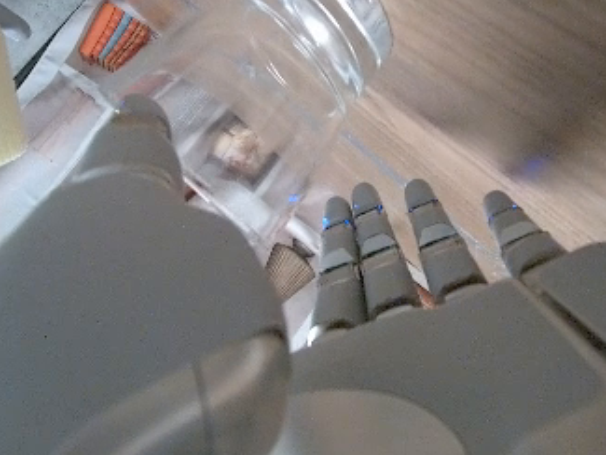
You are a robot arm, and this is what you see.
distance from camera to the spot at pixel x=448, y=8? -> ~14.7 centimeters
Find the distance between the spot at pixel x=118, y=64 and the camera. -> ~80.6 centimeters
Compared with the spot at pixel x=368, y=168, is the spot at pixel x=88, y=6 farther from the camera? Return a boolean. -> True
